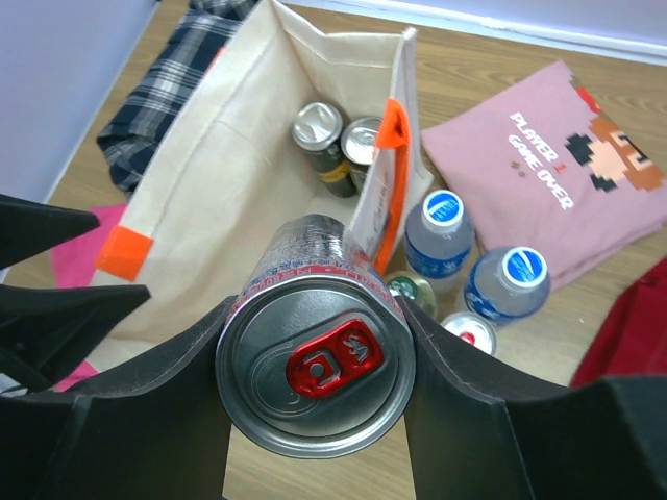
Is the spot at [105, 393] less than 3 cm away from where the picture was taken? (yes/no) No.
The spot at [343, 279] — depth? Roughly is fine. 10 cm.
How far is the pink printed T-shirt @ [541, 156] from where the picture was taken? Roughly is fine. 50 cm.
